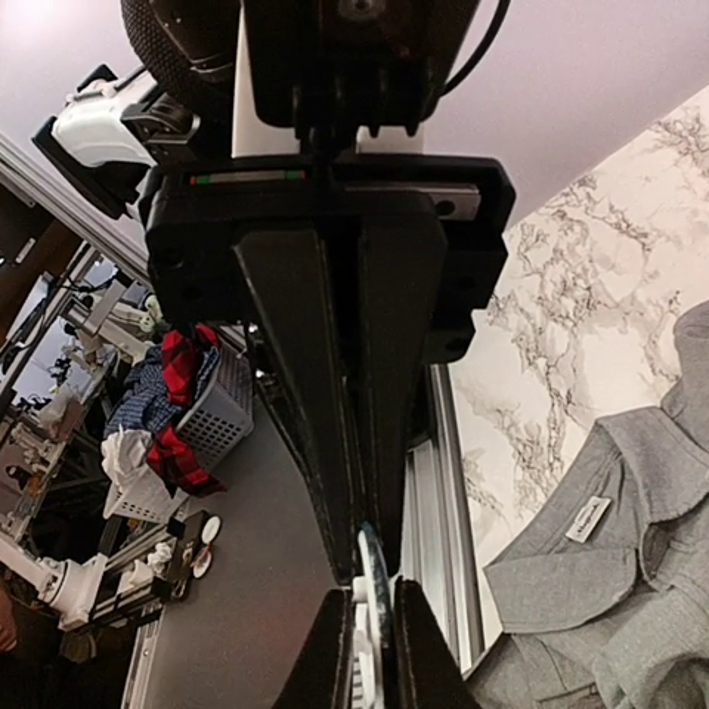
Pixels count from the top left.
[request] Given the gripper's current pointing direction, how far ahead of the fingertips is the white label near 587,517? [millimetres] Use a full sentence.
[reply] The approach-axis offset between the TCP and the white label near 587,517 is 151 mm.
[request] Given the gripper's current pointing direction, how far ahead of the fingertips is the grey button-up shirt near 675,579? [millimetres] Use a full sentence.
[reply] The approach-axis offset between the TCP and the grey button-up shirt near 675,579 is 44 mm.
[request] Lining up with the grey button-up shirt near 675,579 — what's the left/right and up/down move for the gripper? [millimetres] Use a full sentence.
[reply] Aiming the tool tip at the grey button-up shirt near 675,579 without moving forward requires 125 mm to the right and 65 mm down.
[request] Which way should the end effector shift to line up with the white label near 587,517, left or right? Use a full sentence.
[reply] The lateral correction needed for the white label near 587,517 is to the right.
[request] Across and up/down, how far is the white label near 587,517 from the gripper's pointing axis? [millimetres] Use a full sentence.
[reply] To center the white label near 587,517 on the tool axis, the gripper moves 142 mm to the right and 133 mm down.
